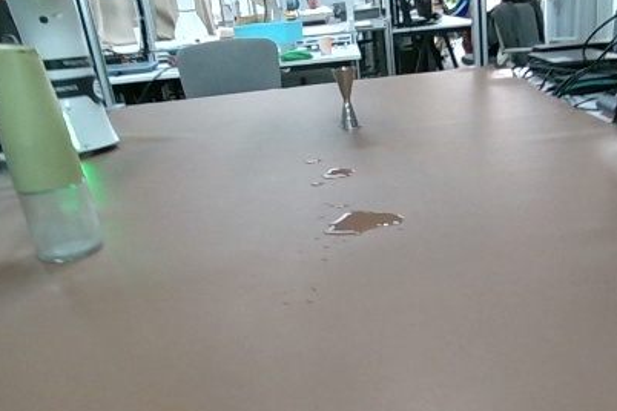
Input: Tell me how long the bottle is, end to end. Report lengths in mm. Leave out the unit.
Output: 236
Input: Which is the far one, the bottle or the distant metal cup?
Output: distant metal cup
